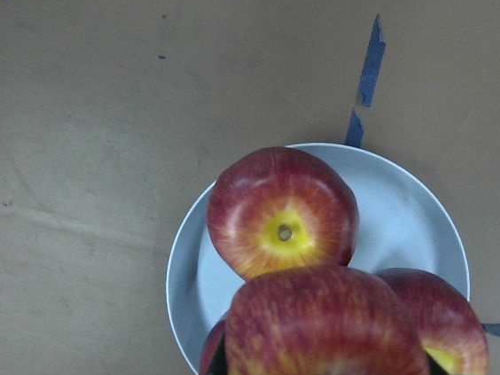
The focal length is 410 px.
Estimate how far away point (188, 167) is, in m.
0.260
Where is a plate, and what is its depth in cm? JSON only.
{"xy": [406, 230], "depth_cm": 25.6}
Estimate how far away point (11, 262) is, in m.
0.273
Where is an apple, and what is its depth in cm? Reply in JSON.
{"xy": [282, 212], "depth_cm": 18.8}
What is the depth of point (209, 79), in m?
0.253
